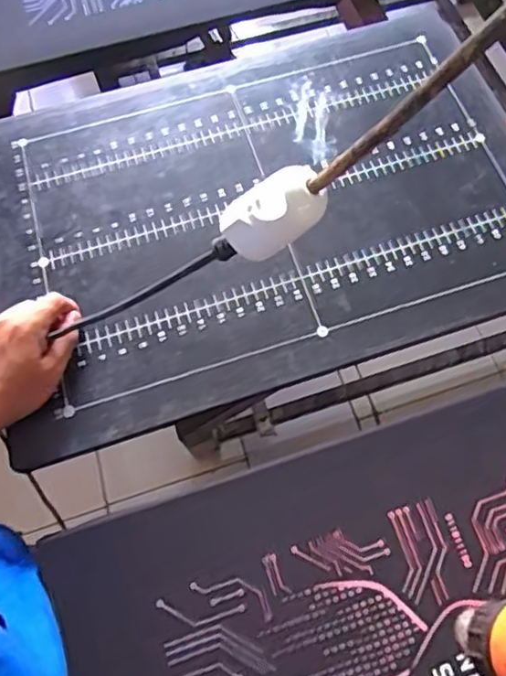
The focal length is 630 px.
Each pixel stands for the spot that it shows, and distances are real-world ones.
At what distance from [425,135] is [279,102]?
176 millimetres

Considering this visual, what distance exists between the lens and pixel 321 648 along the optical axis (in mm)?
556

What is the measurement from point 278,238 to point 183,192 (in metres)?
0.35

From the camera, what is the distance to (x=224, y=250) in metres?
0.42

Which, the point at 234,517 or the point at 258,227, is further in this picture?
the point at 234,517

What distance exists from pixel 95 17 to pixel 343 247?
0.49 meters

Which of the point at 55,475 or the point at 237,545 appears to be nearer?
the point at 237,545

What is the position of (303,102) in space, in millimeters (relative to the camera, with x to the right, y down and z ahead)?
(61, -282, 724)

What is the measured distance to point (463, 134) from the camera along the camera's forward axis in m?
0.71

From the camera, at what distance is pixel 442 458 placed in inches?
23.25

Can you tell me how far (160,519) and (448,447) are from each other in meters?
0.26

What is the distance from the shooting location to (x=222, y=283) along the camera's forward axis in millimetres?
651

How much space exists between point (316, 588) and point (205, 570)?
9.3cm

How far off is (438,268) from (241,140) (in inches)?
10.53

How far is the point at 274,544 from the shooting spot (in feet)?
1.90

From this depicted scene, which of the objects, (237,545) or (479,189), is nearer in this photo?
(237,545)

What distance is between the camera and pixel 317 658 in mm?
555

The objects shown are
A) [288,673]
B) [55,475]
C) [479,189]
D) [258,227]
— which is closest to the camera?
[258,227]

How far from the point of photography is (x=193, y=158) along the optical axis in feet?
2.32

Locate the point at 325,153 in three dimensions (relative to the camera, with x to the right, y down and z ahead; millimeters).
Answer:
(83, -211, 698)

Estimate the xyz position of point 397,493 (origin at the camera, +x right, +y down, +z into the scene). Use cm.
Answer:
(12.6, 13.0, 58.5)

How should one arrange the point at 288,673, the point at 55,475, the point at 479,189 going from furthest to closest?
the point at 55,475, the point at 479,189, the point at 288,673

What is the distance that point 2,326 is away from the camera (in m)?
0.59
